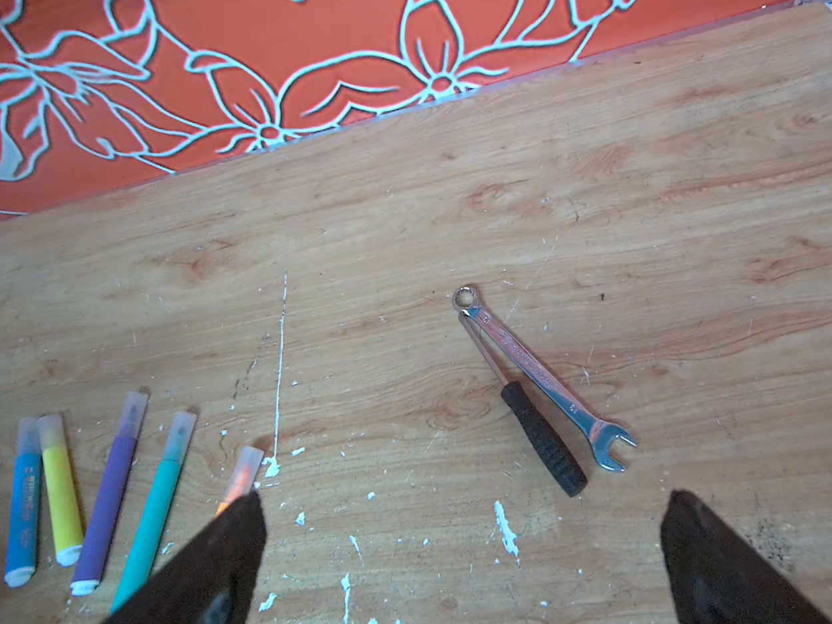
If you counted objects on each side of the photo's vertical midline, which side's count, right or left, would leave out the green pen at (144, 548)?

Right

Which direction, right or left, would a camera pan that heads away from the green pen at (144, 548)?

Right

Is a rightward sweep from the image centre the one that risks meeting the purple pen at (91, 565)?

No

